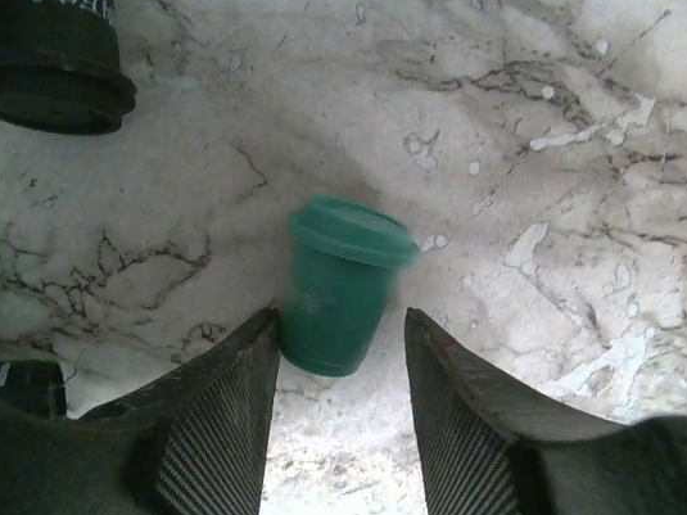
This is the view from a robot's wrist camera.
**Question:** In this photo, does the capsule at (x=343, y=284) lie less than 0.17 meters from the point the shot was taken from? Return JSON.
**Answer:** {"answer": true}

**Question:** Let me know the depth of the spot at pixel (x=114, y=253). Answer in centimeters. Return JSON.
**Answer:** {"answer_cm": 14.2}

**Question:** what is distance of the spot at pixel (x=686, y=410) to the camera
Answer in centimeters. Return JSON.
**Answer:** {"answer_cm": 18.7}

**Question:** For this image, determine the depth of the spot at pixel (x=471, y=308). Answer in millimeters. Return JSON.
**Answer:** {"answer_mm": 164}

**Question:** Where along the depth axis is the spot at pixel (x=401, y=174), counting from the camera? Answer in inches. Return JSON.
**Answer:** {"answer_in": 6.1}

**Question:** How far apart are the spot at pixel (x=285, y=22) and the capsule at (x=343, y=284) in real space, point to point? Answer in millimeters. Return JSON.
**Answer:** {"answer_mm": 76}

